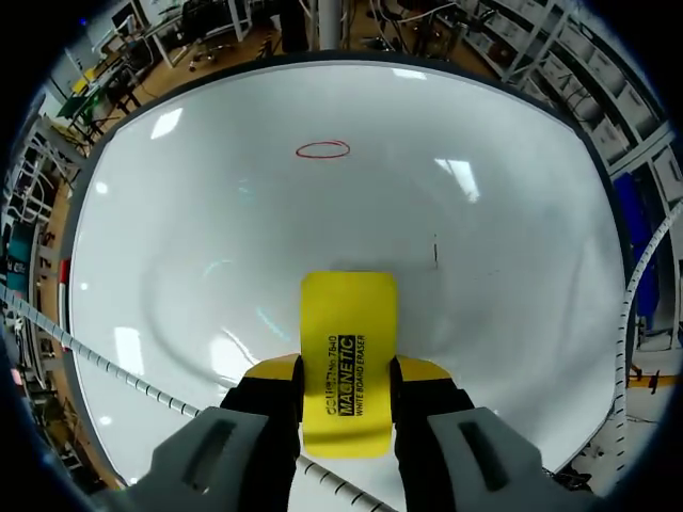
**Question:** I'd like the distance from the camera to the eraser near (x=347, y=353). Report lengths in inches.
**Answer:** 3.8in

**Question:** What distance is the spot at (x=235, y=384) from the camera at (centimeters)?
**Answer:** 12.3cm

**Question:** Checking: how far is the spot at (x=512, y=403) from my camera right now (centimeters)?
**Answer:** 12.2cm

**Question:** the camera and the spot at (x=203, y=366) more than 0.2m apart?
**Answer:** no

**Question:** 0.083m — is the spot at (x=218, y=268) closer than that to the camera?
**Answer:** no

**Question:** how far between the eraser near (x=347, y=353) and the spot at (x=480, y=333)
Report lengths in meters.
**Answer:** 0.103m

